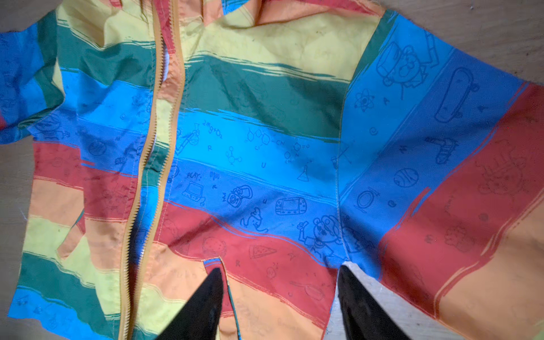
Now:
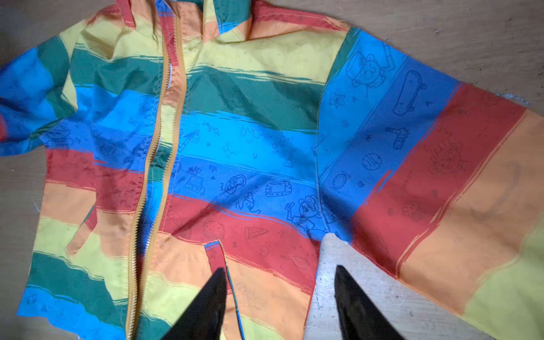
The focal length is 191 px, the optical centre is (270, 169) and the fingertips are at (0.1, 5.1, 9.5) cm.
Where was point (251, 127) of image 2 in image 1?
[260, 132]
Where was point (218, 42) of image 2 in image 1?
[222, 26]
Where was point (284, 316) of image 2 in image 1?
out of view
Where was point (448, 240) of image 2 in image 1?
[501, 275]
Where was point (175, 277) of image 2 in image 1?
[172, 293]
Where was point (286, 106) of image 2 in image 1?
[302, 108]
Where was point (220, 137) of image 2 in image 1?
[223, 140]
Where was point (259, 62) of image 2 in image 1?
[270, 52]
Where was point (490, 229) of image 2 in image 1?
out of view
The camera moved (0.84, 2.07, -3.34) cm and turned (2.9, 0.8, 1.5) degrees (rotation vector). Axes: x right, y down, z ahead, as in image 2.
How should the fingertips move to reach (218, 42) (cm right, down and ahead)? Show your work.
Match in image 1: (222, 26)
Lens distortion: small
Corrected for the turn = (222, 26) rotated by (-2.9, -0.8, -1.5) degrees = (217, 41)
Disparity in x = 217 - 218 = -1 px, too small to triangulate
Depth by eye ≈ 24.5 cm
Right of the camera ≈ -6.7 cm
Down from the camera ≈ -15.1 cm
From the fingertips = (right, down, depth) - fingertips = (-6.7, -15.1, 24.5) - (0.1, 5.1, 9.5) = (-6.8, -20.2, 15.0) cm
Between the fingers? no
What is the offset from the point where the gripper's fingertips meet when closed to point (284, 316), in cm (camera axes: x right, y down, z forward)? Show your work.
Match in image 1: out of view, so can't triangulate
Depth by eye ≈ 21.7 cm
Right of the camera ≈ 1.5 cm
Down from the camera ≈ 15.7 cm
From the fingertips = (right, down, depth) - fingertips = (1.5, 15.7, 21.7) - (0.1, 5.1, 9.5) = (1.4, 10.6, 12.2) cm
Between the fingers? no
